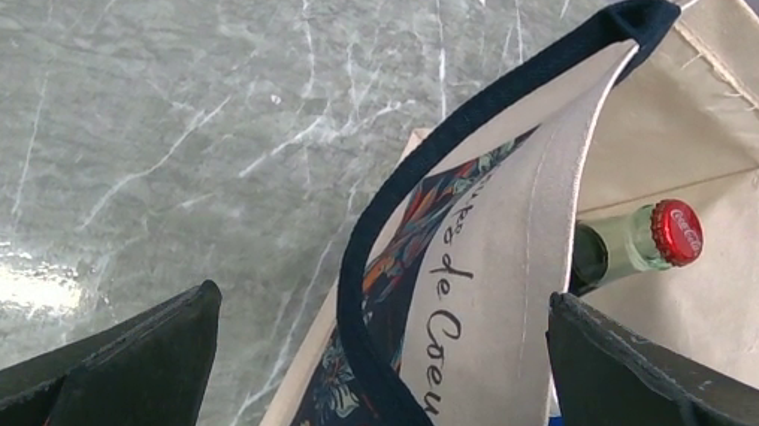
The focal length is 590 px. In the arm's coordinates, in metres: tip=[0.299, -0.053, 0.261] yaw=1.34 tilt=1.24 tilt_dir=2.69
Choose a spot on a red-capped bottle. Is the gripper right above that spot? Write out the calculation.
Red-capped bottle: pixel (677, 229)
Spot straight below the gripper: (171, 361)
Offset right in the image ≈ 0.136 m
Offset up in the image ≈ 0.043 m
Image right, in the arm's axes = (cos(yaw), sin(yaw)) = (cos(1.34), sin(1.34)) = (0.229, 0.973)
Image up, in the arm's axes = (-sin(yaw), cos(yaw)) = (-0.973, 0.229)
Move = offset right · image right + offset up · image up = 0.136 · (0.229, 0.973) + 0.043 · (-0.973, 0.229) = (-0.011, 0.142) m
Target = tip + move = (0.299, -0.053) + (-0.011, 0.142) = (0.288, 0.089) m
Distance to move = √((-0.011)² + 0.142²) = 0.142 m
Lined up (within 0.02 m)? 0.142 ≥ 0.02, so no
